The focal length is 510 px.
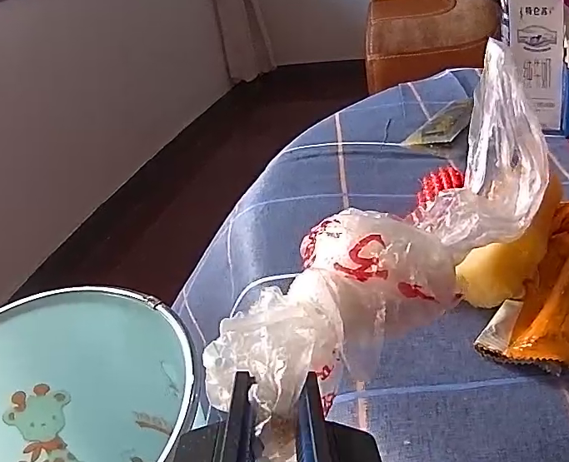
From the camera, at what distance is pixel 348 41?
263.8 cm

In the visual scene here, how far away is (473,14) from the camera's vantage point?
1.155m

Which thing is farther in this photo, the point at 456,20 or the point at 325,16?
the point at 325,16

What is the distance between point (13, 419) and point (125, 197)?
1.508 meters

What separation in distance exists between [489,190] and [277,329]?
3.81 inches

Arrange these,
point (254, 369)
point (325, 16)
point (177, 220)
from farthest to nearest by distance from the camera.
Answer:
point (325, 16)
point (177, 220)
point (254, 369)

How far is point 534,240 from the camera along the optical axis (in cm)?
23.8

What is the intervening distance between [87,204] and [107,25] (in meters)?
0.652

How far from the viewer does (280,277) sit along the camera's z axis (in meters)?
0.299

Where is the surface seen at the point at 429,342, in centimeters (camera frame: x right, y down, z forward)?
(6.9, 5.3, 23.5)

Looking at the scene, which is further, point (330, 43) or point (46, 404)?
point (330, 43)

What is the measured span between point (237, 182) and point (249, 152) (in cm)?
26.8

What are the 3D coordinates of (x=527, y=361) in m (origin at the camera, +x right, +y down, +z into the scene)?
(0.109, 0.057, 0.206)

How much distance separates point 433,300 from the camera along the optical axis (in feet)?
0.487

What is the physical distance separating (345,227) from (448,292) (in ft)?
0.124

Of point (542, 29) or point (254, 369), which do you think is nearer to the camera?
point (254, 369)

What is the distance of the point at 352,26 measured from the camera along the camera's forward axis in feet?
8.470

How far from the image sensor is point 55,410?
14.94 inches

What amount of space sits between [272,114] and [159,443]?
221.9 cm

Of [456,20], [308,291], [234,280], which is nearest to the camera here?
[308,291]

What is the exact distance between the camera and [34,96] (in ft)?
4.471

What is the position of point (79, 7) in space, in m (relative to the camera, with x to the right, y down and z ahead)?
(-0.679, -0.759, 1.516)

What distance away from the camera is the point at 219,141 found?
2.319 metres
